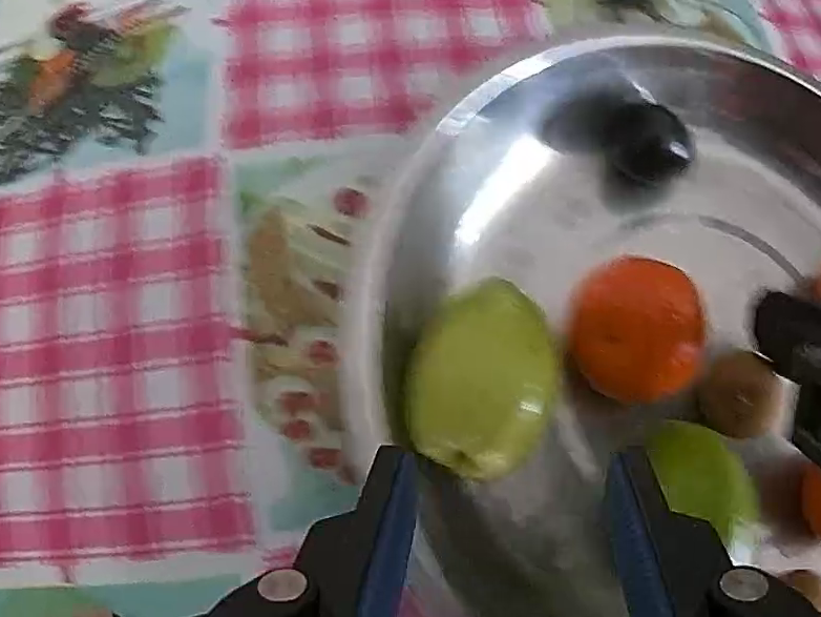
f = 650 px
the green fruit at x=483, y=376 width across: 36 millimeters
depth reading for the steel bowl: 203 millimeters
